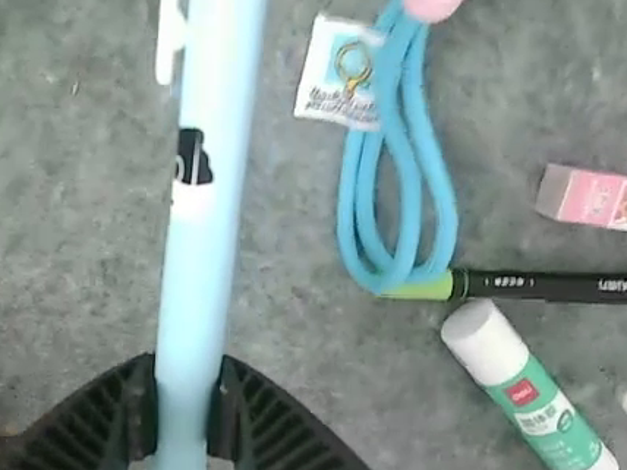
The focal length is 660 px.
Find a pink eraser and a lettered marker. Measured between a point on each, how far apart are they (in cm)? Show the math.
Pink eraser: at (613, 201), depth ~ 20.5 cm
Lettered marker: at (560, 284), depth ~ 21.9 cm
Difference across the image ~ 2.8 cm
Depth difference = 21.9 - 20.5 = 1.4 cm
Distance = sqrt(difference across the image**2 + depth difference**2) = sqrt(2.8**2 + 1.4**2) = 3.1 cm
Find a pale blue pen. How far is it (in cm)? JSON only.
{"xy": [210, 185], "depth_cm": 11.1}
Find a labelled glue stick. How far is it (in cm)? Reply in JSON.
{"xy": [526, 401], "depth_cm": 22.0}
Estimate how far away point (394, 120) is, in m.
0.20
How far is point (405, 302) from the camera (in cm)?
22.6
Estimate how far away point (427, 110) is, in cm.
19.6
